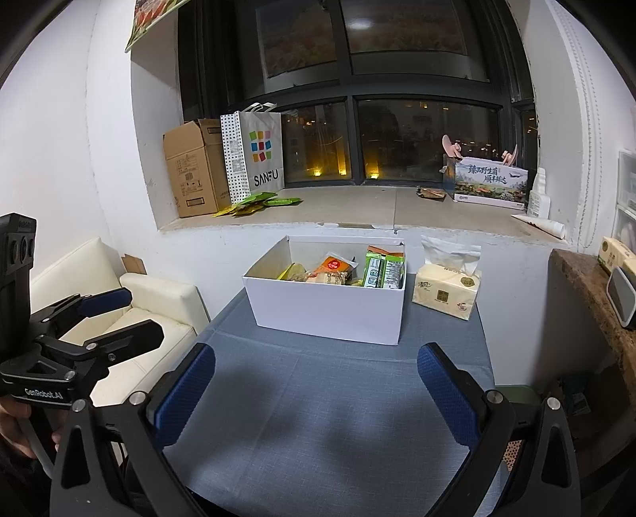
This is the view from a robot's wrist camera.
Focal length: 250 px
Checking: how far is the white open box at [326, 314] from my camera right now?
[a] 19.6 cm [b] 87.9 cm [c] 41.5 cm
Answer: c
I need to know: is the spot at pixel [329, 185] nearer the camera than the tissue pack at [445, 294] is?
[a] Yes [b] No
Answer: b
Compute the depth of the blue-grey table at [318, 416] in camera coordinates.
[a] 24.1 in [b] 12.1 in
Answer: b
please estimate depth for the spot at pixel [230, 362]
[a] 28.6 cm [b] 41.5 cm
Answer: b
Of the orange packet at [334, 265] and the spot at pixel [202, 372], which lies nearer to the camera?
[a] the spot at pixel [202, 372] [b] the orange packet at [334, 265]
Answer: a
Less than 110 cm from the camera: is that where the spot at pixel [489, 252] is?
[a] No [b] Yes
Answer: b
